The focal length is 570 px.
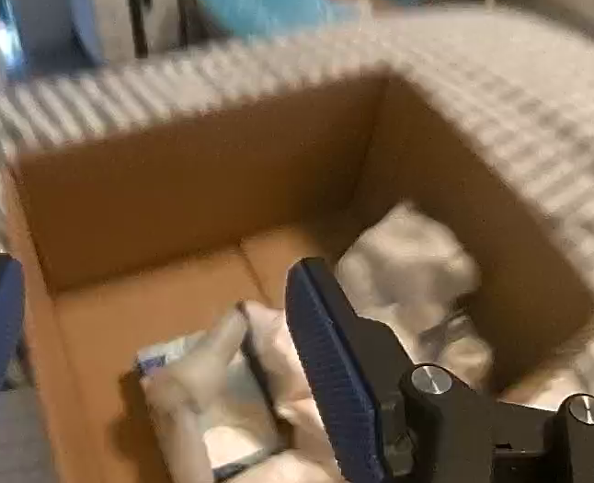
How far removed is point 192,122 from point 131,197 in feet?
0.164

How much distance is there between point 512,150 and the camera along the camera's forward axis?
15.73 inches

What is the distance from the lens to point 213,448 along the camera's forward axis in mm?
232

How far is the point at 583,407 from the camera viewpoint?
8.2 cm

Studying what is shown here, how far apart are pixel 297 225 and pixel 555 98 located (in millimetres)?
262

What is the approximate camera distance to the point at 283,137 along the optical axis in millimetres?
300

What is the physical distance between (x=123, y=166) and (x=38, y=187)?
4.3 cm

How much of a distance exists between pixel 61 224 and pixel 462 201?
0.196 m

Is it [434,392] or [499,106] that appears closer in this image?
[434,392]

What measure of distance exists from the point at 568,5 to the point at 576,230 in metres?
2.286

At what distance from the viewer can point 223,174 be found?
0.981 ft

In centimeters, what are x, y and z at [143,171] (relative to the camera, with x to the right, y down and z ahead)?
(-7.5, -3.4, 27.1)

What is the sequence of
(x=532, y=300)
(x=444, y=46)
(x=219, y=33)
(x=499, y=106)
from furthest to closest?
(x=219, y=33) → (x=444, y=46) → (x=499, y=106) → (x=532, y=300)

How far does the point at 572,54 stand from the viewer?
52.0cm

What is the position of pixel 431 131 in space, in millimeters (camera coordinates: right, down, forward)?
(68, -51, 273)

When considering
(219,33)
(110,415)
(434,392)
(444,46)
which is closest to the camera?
(434,392)

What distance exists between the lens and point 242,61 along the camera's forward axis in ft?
1.588

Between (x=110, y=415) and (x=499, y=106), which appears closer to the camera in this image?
(x=110, y=415)

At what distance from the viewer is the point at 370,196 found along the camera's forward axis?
0.334m

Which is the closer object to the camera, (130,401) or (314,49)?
(130,401)

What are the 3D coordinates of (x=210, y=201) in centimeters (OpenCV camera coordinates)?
(-4.7, -2.2, 30.7)

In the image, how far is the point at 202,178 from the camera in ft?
0.961

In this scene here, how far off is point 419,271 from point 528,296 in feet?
0.180
